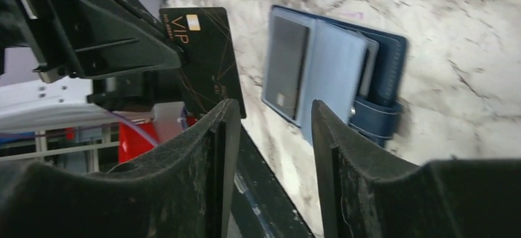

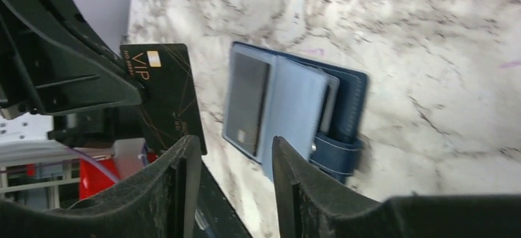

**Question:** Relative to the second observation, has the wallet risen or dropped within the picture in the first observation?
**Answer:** Risen.

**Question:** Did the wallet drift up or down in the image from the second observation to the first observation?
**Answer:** Up.

